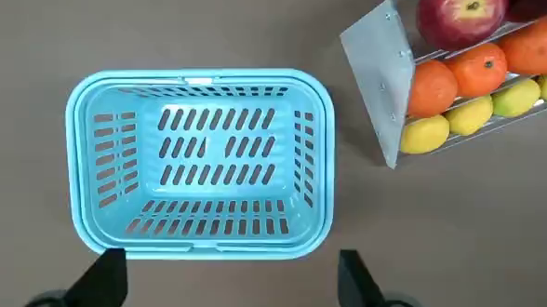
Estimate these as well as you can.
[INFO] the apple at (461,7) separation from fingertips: 0.328 metres.
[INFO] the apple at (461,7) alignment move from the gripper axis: Right 0.203 metres, up 0.150 metres.
